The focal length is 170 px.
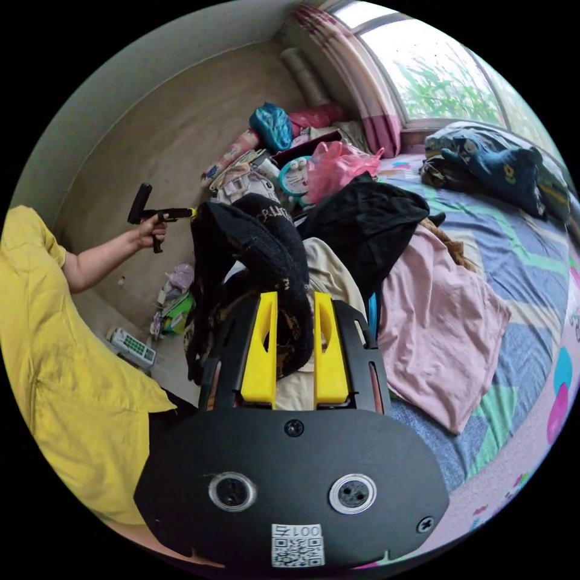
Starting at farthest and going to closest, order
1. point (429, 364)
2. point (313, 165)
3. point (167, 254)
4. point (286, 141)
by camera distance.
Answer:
point (167, 254)
point (286, 141)
point (313, 165)
point (429, 364)

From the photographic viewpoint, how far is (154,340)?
2.32 metres

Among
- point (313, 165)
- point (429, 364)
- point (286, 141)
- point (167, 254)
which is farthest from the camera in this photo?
point (167, 254)

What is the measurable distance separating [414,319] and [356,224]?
0.850ft

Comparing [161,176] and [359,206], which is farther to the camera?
[161,176]

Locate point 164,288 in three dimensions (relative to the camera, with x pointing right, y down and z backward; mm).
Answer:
(-1777, -80, -2060)

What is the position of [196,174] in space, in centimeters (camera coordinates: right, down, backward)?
(-115.3, -148.9, -163.2)

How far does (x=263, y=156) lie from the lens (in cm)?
136.6

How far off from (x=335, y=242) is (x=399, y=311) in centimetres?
21.6

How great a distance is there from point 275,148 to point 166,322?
2.66 meters

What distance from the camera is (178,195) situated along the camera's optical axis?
5.543 feet

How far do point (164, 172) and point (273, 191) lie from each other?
1705 mm

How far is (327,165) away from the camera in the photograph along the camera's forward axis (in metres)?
0.76

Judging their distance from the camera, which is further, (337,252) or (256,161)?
(256,161)

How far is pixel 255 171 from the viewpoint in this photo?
3.359 ft

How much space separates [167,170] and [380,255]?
8.210ft

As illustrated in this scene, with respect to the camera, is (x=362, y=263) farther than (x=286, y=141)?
No

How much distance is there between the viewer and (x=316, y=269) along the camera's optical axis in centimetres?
36.9

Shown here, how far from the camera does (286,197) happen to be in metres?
1.07

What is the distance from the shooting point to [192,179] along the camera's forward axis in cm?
165.2

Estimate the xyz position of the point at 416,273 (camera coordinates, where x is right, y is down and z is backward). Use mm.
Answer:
(297, -48, -328)

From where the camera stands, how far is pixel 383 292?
1.091 ft

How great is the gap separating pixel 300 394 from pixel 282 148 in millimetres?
1930
